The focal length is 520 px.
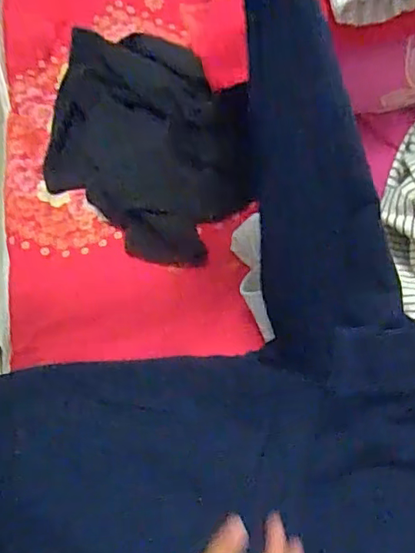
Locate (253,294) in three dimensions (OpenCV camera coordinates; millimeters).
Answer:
(54, 25, 591)

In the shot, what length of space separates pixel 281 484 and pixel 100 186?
0.45m

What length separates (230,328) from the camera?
620 millimetres

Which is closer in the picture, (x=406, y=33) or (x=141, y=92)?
(x=406, y=33)

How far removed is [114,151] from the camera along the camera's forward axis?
774 millimetres

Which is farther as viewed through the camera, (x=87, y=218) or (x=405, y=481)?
(x=87, y=218)

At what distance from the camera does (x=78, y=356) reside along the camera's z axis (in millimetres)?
644

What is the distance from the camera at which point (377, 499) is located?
51.2cm

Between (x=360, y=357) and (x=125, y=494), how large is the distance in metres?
0.31

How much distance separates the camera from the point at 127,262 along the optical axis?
703 millimetres

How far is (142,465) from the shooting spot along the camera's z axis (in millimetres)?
586

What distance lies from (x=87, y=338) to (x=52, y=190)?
20.9 cm

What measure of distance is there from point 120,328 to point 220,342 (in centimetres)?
13.1

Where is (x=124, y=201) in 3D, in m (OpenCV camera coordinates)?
(-0.100, -0.084, 0.741)

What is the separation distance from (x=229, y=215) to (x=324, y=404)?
27.6 cm

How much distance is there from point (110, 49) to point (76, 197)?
20.0 cm

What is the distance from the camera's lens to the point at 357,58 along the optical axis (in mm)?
529

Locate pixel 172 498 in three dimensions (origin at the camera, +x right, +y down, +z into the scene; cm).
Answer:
(-4.1, 25.2, 56.1)

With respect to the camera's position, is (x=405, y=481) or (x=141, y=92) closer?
(x=405, y=481)

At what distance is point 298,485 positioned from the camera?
1.761ft

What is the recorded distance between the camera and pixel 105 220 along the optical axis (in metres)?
0.74
